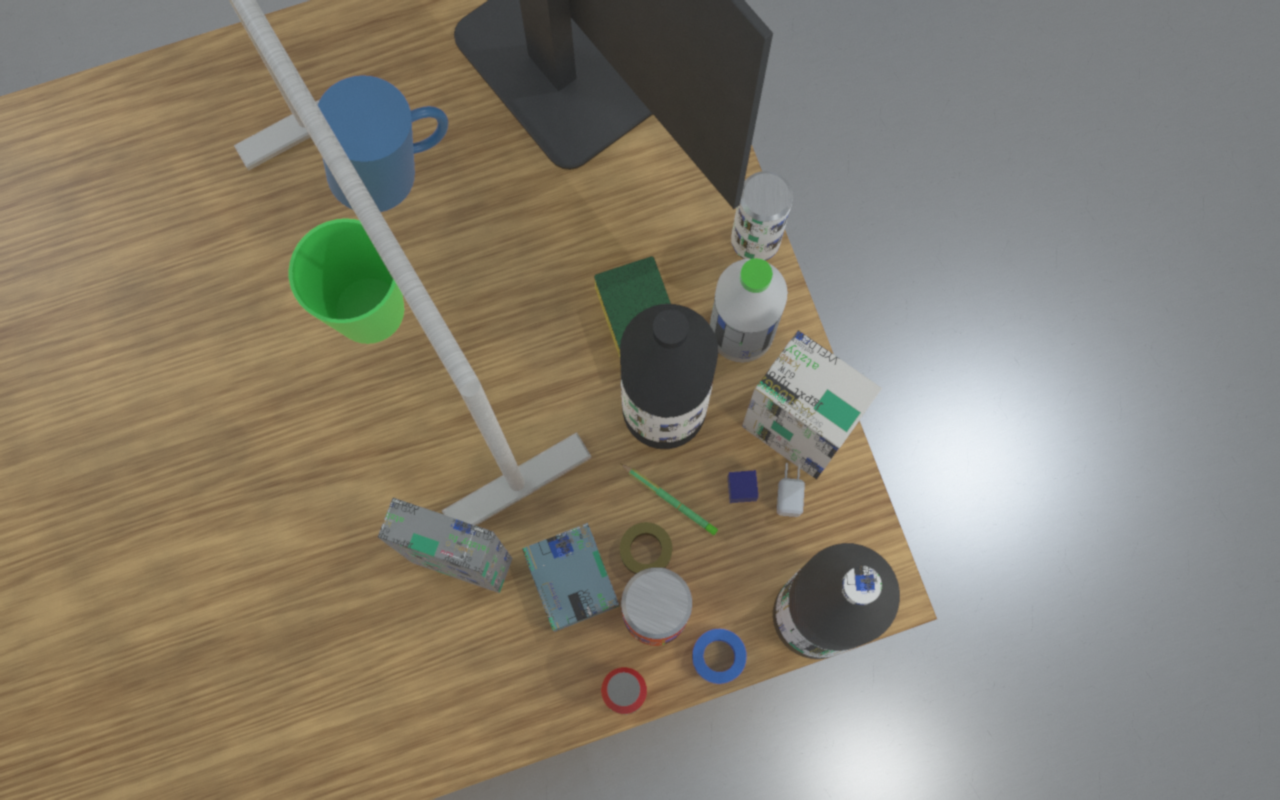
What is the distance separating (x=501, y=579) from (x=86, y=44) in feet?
4.953

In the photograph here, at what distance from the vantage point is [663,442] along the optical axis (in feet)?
4.755

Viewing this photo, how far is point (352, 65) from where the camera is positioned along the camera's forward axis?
1584 mm

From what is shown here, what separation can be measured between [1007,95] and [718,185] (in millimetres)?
1206

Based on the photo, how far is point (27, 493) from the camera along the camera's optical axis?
4.838ft

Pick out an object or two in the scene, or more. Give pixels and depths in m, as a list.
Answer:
- pen (670, 499): 1.466 m
- plug (790, 496): 1.447 m

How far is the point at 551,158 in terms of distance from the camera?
60.99 inches

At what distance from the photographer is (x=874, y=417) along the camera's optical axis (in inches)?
90.09

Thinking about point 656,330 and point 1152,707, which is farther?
point 1152,707

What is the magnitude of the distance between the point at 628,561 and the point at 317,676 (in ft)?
1.092

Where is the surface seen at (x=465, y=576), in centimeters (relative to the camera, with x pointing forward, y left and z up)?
(137.8, 16.9, -17.0)

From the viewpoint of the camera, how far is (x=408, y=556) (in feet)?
4.523

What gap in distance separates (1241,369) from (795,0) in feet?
3.157

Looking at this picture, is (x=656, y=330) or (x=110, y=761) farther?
(x=110, y=761)

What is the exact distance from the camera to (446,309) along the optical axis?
4.987ft

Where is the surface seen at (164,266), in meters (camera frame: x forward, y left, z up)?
(1.530, 0.510, 0.143)

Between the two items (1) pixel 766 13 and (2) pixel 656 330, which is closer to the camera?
(2) pixel 656 330

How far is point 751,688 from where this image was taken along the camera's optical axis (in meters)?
2.192
